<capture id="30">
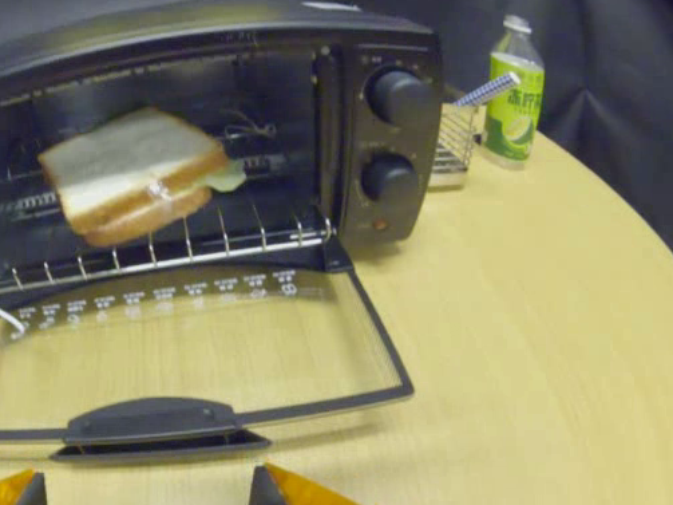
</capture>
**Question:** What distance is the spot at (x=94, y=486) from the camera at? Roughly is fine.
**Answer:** About 17 centimetres from the camera.

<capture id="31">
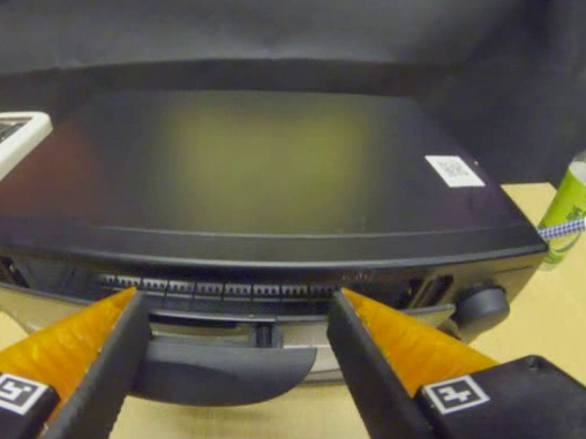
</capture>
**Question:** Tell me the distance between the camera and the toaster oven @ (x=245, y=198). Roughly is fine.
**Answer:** Depth: 19 centimetres.

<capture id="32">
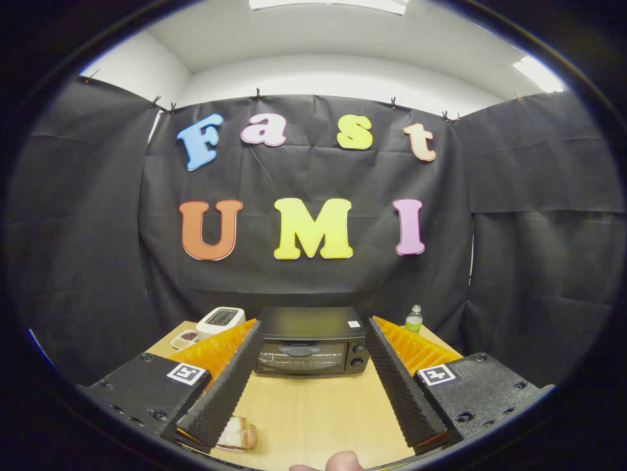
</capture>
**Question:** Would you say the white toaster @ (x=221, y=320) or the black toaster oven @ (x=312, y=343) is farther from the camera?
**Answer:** The white toaster is the farther one.

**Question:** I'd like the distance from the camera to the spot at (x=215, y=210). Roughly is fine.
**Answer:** 91 centimetres from the camera.

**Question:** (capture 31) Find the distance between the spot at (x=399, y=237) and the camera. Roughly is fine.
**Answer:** 17 centimetres.

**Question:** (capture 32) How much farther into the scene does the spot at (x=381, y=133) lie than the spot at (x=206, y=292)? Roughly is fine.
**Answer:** The spot at (x=381, y=133) is 18 centimetres farther back.

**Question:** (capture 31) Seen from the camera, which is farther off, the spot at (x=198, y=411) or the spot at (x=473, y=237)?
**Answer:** The spot at (x=198, y=411) is the more distant one.

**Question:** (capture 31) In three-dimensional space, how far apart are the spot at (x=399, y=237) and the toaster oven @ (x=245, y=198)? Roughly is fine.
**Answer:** roughly 8 centimetres

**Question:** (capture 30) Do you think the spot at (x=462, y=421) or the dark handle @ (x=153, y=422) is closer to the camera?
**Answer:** the dark handle @ (x=153, y=422)

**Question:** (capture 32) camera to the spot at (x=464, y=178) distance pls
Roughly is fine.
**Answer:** Close to 101 centimetres.

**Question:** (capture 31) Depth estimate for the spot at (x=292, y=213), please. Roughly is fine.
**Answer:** Close to 18 centimetres.

